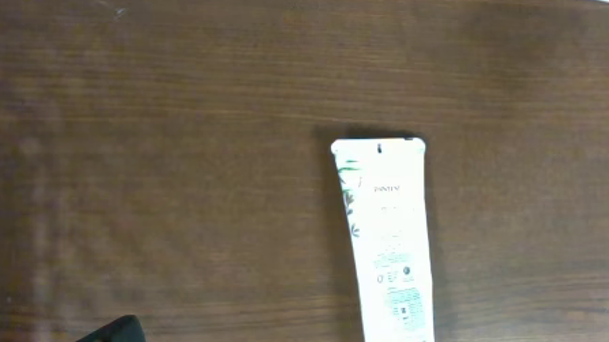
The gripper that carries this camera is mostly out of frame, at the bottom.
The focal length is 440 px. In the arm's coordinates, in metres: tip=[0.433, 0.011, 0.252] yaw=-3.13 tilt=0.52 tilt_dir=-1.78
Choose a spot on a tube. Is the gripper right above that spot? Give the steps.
Tube: at (380, 169)
Going straight down, the gripper lands at: (329, 240)
Offset right in the image ≈ 0.037 m
Offset up in the image ≈ 0.057 m
Image right, in the arm's axes = (cos(yaw), sin(yaw)) = (cos(-3.13), sin(-3.13)) = (-1.000, -0.012)
Image up, in the arm's axes = (-sin(yaw), cos(yaw)) = (0.012, -1.000)
Move = offset right × image right + offset up × image up = 0.037 × (-1.000, -0.012) + 0.057 × (0.012, -1.000) = (-0.036, -0.057) m
New position = tip + move = (0.433, 0.011) + (-0.036, -0.057) = (0.397, -0.046) m
Length of the move = √((-0.036)² + (-0.057)²) = 0.067 m
Lined up (within 0.02 m)? 0.067 ≥ 0.02, so no
